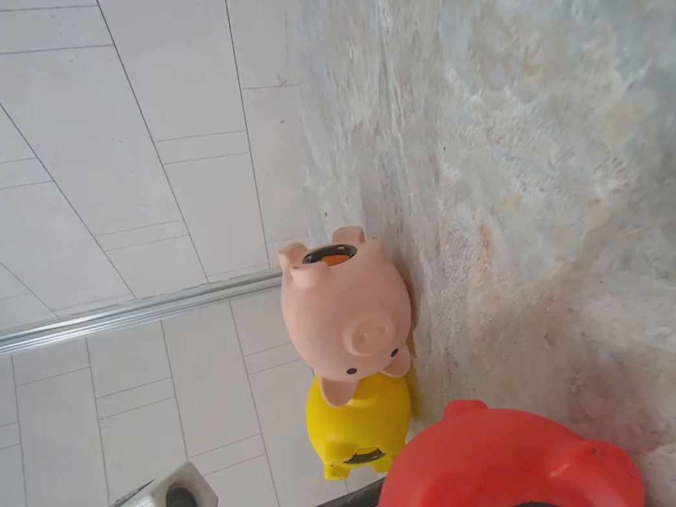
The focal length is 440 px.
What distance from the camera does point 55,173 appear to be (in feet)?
2.185

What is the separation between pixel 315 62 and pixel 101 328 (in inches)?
26.77

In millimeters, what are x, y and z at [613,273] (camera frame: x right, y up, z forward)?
(102, -7, 150)

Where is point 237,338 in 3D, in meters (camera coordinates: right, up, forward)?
(-0.198, -0.166, 0.909)

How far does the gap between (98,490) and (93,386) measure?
0.582 ft

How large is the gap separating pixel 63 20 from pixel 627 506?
2.031ft

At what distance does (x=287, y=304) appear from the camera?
1.149ft

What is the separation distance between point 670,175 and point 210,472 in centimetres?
83.4

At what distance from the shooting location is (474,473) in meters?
0.128

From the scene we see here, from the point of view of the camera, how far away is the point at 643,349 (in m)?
0.140

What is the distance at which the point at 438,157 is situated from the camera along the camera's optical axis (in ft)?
0.887

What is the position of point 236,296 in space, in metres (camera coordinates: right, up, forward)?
(-0.208, -0.092, 0.953)

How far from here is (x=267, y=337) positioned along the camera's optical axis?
0.909 meters

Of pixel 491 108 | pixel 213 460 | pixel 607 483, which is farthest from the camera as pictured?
pixel 213 460

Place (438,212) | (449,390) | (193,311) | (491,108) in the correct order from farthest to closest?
(193,311)
(449,390)
(438,212)
(491,108)

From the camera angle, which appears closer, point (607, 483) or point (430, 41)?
point (607, 483)

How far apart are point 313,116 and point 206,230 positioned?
35.1 centimetres

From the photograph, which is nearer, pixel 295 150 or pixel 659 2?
pixel 659 2

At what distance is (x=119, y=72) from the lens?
58.6 cm

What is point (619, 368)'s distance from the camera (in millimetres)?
152

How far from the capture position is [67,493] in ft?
2.517

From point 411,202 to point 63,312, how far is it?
2.677 ft

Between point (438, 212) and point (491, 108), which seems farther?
point (438, 212)
